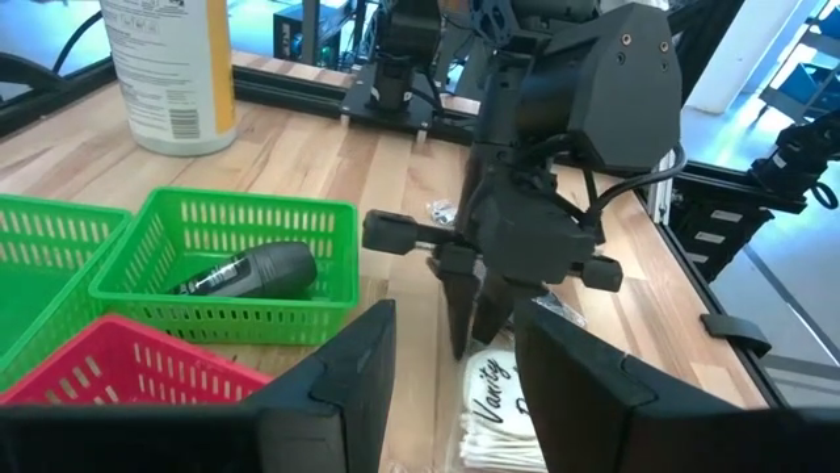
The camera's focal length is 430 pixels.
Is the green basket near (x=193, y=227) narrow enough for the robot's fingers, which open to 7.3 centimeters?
No.
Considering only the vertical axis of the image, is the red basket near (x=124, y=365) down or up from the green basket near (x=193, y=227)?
Down.
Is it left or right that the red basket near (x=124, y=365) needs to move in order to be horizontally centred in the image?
Right.
